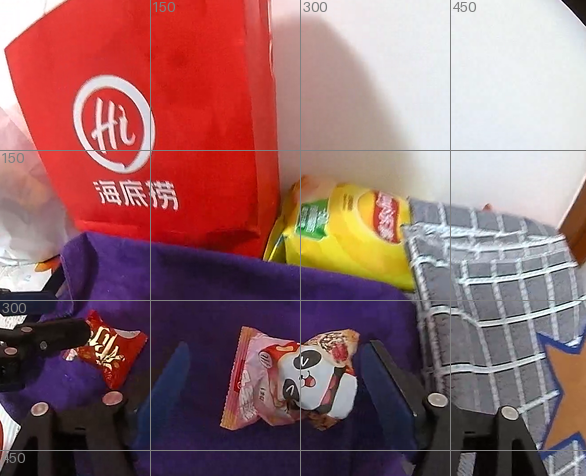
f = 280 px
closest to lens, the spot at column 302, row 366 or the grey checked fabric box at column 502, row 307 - the spot at column 302, row 366
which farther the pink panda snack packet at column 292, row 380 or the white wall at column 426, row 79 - the white wall
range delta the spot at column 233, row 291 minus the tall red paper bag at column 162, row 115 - 3 in
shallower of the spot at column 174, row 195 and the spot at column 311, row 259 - the spot at column 174, row 195
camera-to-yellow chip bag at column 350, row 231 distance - 10 in
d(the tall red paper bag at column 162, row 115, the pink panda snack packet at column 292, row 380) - 7 in
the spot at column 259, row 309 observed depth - 9 in
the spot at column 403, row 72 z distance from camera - 9 in
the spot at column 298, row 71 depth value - 9 in
